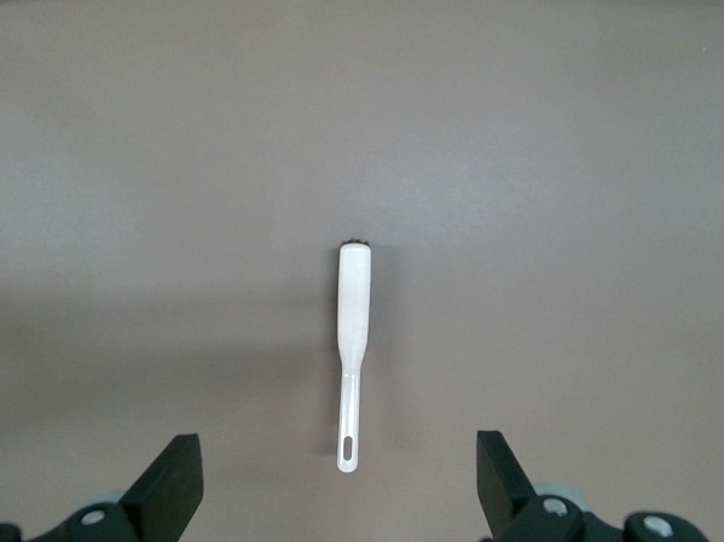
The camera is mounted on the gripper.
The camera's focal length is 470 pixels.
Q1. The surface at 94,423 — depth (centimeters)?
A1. 64.3 cm

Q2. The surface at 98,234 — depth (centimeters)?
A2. 62.3 cm

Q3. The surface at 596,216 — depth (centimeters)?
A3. 61.8 cm

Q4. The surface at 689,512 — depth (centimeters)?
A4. 65.0 cm

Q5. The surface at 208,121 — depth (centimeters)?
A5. 61.0 cm

